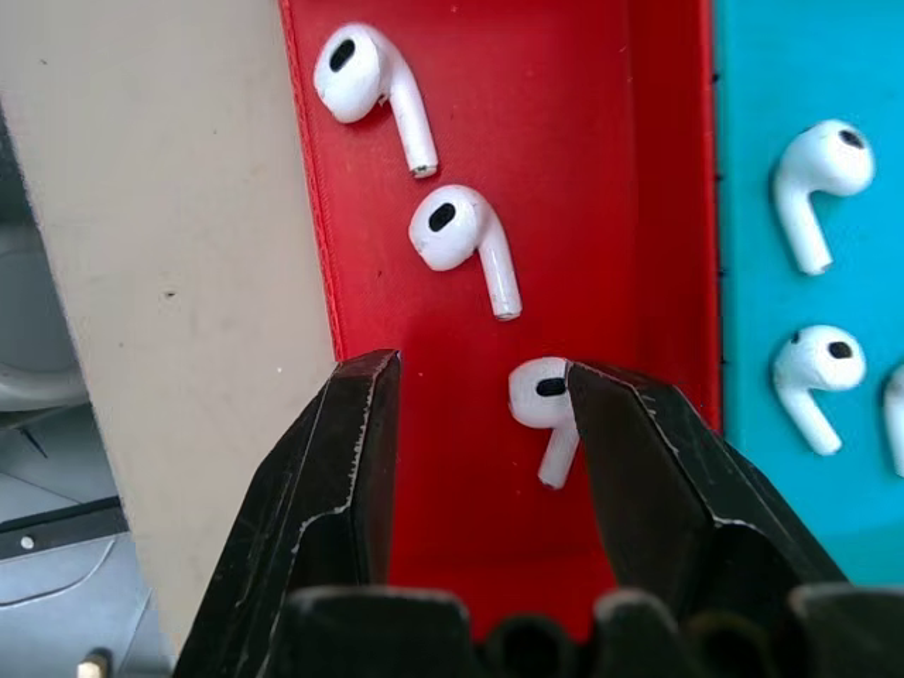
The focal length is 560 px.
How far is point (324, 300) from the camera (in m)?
0.134
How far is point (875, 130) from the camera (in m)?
0.122
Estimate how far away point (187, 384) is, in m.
0.137
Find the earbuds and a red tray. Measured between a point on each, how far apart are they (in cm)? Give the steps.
Earbuds: pixel (544, 410), depth ~ 12.7 cm
Red tray: pixel (622, 212), depth ~ 13.1 cm
Difference across the image ~ 5.0 cm
Depth difference = 13.1 - 12.7 = 0.4 cm
Straight-line distance = sqrt(difference across the image**2 + depth difference**2) = sqrt(5.0**2 + 0.4**2) = 5.0 cm
